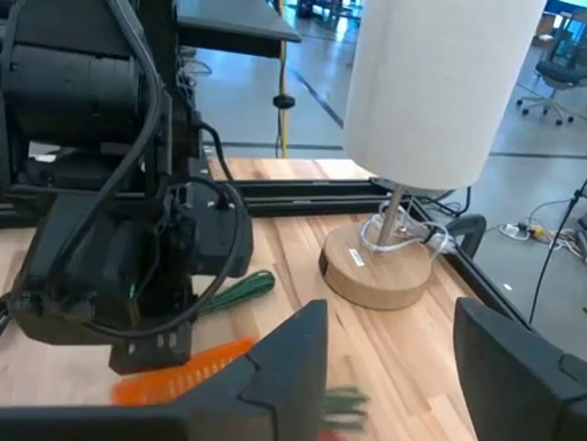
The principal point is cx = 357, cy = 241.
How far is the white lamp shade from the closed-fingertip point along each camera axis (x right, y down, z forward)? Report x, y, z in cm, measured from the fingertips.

[6.1, -17.7, 24.1]

